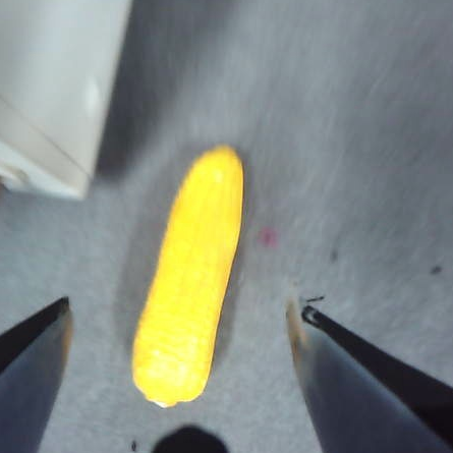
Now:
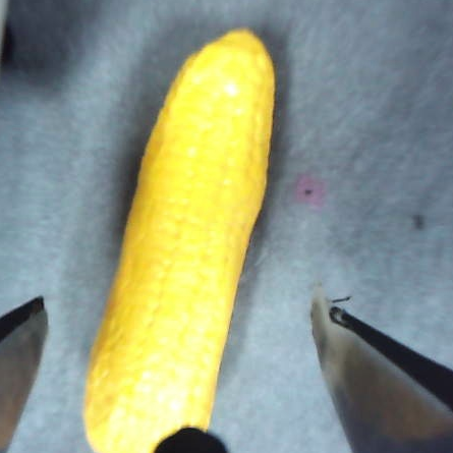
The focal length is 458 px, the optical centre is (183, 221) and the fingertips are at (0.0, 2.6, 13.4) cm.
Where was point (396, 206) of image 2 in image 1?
[320, 245]
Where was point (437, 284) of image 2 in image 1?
[349, 293]
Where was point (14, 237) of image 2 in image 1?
[85, 268]
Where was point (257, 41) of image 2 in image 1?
[232, 151]
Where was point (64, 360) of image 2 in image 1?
[113, 350]
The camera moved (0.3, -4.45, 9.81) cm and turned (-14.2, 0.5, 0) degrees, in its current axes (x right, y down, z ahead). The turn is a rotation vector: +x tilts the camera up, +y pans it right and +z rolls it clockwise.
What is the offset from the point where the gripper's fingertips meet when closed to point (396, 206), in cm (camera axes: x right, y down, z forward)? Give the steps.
Match in image 1: (320, 245)
Lens distortion: small
Without the rotation = (320, 245) rotated by (14.2, -0.5, 0) degrees = (318, 130)
Parallax in x = 318 − 396 = -78 px
Pixels from centre = 318 − 183 = 135 px
Depth = (focal length × move right − pixels from centre × move ahead) ÷ parallax = (458 × 0.3 − 135 × 9.81) ÷ (-78) = (137.4 − 1324.35) ÷ (-78) = -1186.95 ÷ (-78) = 15.2 cm
Right of the camera = (x − centre x) × depth ÷ focal length = (396 − 183) × 15.2 ÷ 458 = 7.1 cm
Down from the camera = (y − centre y) × depth ÷ focal length = (206 − 221) × 15.2 ÷ 458 = -0.5 cm
Offset = (right, down, depth) − fingertips = (7.1, -0.5, 15.2) − (0.0, 2.6, 13.4) = (7.1, -3.1, 1.8) cm
Between the fingers? no
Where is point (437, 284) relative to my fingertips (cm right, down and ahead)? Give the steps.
Match in image 1: (349, 293)
Lens distortion: small
Without the rotation = (349, 293) rotated by (14.2, -0.5, 0) degrees = (343, 179)
Parallax in y = 179 − 284 = -105 px
Pixels from centre = 179 − 221 = -42 px
Depth = (focal length × move down − pixels from centre × move ahead) ÷ parallax = (458 × (-4.45) − (-42) × 9.81) ÷ (-105) = (-2038.1 − (-412.02)) ÷ (-105) = -1626.08 ÷ (-105) = 15.5 cm
Right of the camera = (x − centre x) × depth ÷ focal length = (437 − 183) × 15.5 ÷ 458 = 8.6 cm
Down from the camera = (y − centre y) × depth ÷ focal length = (284 − 221) × 15.5 ÷ 458 = 2.1 cm
Offset = (right, down, depth) − fingertips = (8.6, 2.1, 15.5) − (0.0, 2.6, 13.4) = (8.6, -0.5, 2.1) cm
Between the fingers? no
